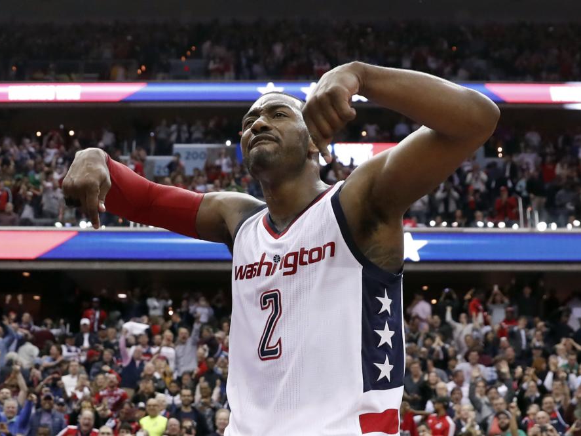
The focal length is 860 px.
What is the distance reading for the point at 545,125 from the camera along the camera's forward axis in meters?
23.2

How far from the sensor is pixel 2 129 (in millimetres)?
23303

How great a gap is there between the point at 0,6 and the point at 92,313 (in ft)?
49.6

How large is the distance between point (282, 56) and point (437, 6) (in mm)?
5805

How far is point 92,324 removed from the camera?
1479cm

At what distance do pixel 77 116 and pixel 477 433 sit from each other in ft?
55.2

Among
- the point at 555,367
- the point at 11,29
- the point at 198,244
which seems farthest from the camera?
the point at 11,29

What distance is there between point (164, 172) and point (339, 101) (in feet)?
55.6

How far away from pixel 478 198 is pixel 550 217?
1495 mm

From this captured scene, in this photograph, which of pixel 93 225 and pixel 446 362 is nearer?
pixel 93 225

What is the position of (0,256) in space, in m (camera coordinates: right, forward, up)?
(-5.91, 17.38, -0.79)

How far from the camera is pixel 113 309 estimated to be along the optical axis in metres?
15.8

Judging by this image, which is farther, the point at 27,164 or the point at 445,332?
the point at 27,164

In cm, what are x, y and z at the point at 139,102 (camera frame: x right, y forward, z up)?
(-384, 2166, 292)

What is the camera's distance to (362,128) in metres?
21.6

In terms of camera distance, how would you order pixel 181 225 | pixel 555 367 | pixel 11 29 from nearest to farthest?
pixel 181 225
pixel 555 367
pixel 11 29

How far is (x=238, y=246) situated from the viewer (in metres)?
3.21

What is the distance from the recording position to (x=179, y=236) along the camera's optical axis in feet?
57.9

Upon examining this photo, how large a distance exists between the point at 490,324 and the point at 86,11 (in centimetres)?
1785

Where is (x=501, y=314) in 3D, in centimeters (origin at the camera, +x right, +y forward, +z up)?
(364, 1480, -166)

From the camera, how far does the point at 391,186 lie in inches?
105

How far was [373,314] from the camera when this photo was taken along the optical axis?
2744mm

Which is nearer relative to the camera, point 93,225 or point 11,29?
point 93,225
